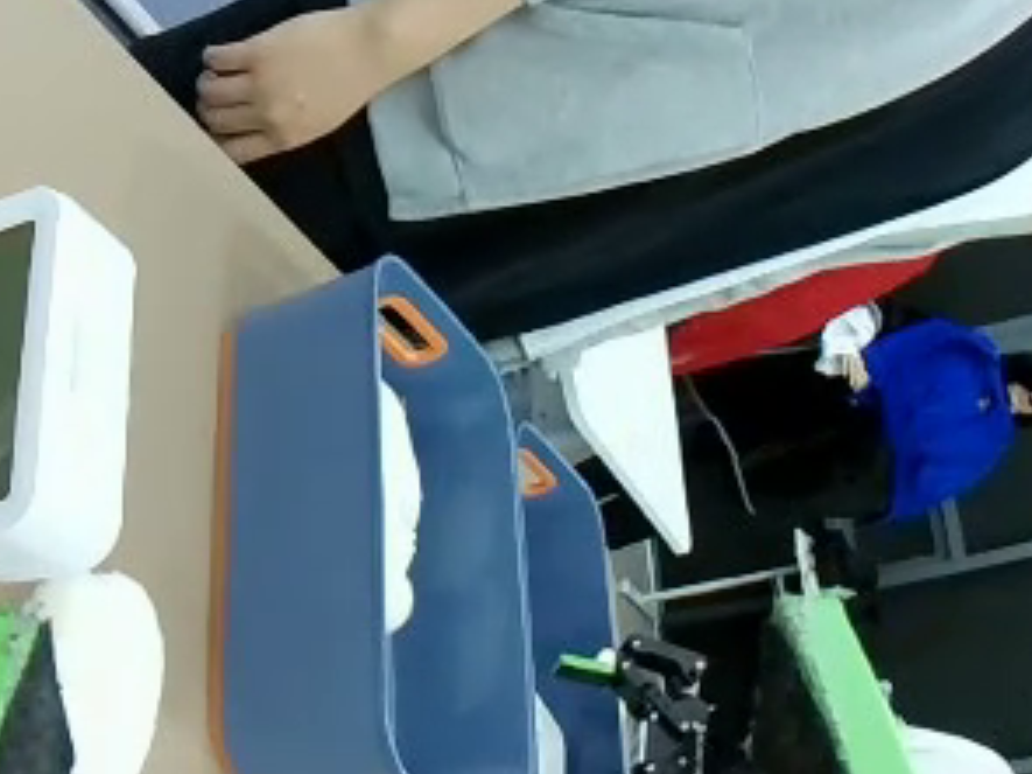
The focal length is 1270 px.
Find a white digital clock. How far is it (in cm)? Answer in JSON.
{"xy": [19, 379], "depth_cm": 41.5}
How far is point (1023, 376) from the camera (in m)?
3.267
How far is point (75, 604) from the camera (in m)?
0.449
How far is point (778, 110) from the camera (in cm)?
80.1
